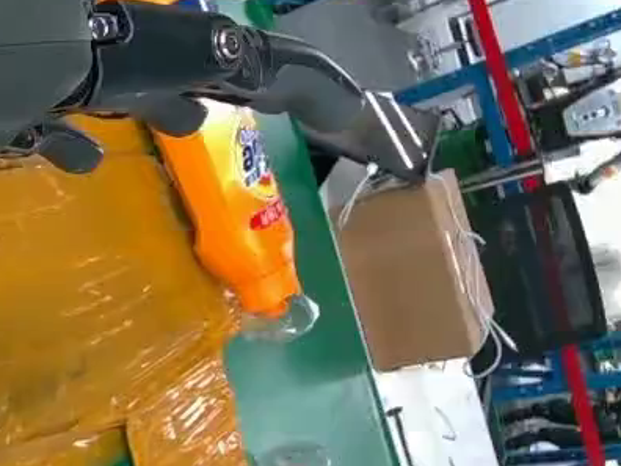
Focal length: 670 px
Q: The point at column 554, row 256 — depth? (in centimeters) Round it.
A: 206 cm
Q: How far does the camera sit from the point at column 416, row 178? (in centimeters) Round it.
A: 83 cm
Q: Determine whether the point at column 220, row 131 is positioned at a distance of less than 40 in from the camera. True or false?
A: true
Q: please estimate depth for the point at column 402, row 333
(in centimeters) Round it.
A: 84 cm
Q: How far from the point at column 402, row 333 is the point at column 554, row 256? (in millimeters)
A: 1347 mm
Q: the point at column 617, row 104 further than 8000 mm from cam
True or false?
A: false
